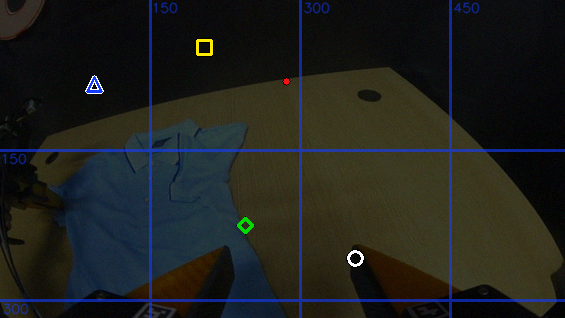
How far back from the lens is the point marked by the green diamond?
Estimated at 29.8 cm.
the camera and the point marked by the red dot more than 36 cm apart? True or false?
true
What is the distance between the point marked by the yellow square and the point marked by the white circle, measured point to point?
Looks like 51.1 cm.
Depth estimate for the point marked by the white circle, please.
About 13.6 cm.
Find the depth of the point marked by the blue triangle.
Approximately 45.5 cm.
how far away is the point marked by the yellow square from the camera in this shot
It's about 45.9 cm away.
